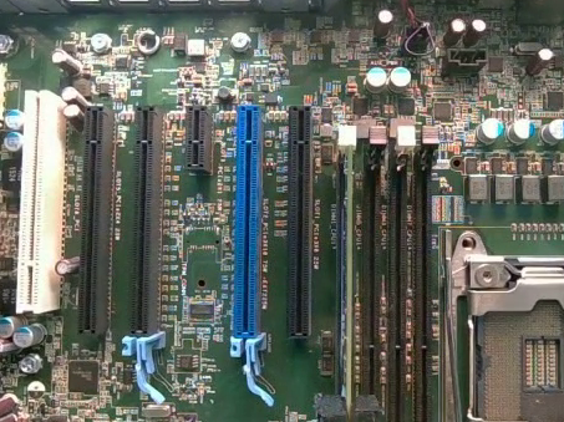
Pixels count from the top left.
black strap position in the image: not in this picture
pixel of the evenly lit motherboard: (208,203)
